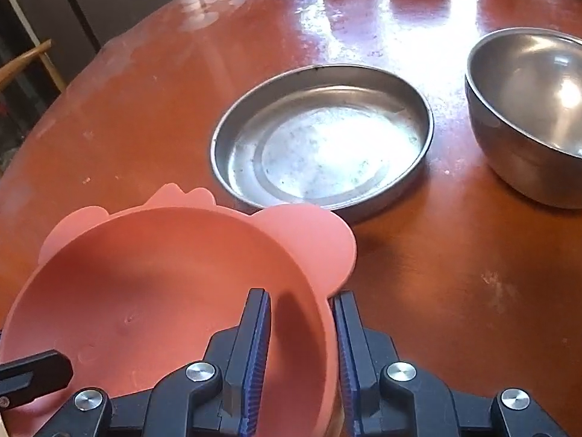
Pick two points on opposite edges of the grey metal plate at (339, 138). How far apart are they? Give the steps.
Real span ≈ 13.6 cm
Opposite edges: (215, 129), (427, 148)
Span in pixels = sqrt((427 - 215)^2 + (148 - 129)^2) = 213 px
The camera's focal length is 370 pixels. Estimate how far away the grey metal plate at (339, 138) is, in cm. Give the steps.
Depth = focal length * real span / span in pixels = 370 * 13.6 / 213 = 23.6 cm
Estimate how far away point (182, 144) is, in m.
0.278
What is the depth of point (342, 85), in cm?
26.6
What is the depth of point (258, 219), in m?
0.143
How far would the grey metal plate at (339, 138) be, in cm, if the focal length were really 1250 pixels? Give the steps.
Depth = focal length * real span / span in pixels = 1250 * 13.6 / 213 = 79.8 cm
